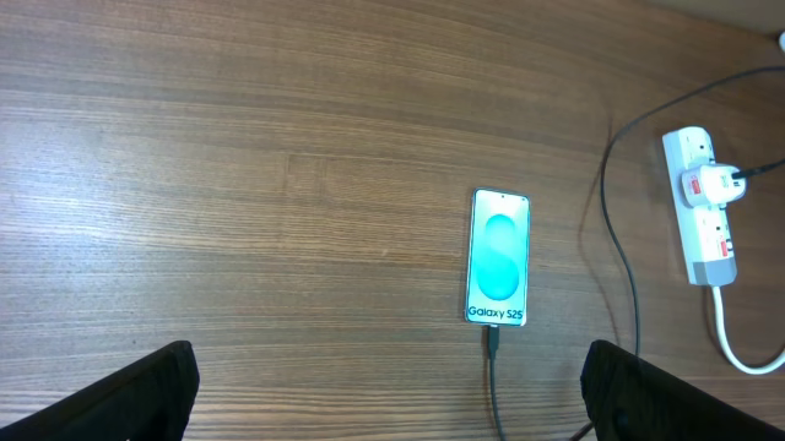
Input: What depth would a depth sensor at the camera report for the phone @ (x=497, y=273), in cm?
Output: about 43 cm
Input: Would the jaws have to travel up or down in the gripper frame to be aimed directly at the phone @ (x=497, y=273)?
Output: down
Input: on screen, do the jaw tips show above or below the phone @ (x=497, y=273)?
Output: below
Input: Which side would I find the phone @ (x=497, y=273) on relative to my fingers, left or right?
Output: right
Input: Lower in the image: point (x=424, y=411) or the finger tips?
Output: point (x=424, y=411)
